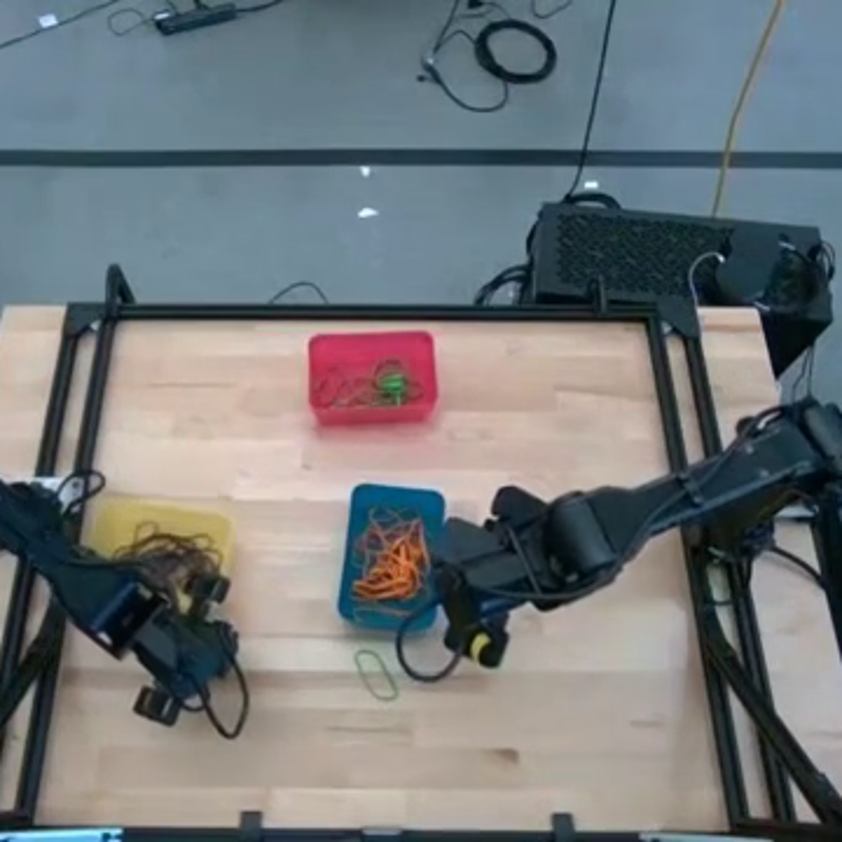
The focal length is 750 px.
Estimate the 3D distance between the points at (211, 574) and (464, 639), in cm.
34.0
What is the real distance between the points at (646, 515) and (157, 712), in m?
0.581
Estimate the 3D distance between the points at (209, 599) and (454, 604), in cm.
36.3
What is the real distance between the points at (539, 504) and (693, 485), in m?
0.208
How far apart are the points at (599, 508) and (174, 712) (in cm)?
54.2
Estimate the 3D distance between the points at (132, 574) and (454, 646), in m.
0.335
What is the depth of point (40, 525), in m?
0.706
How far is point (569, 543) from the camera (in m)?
0.618
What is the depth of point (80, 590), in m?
0.729
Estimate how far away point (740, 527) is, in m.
0.872
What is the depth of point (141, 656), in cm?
76.9
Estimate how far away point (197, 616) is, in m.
0.908
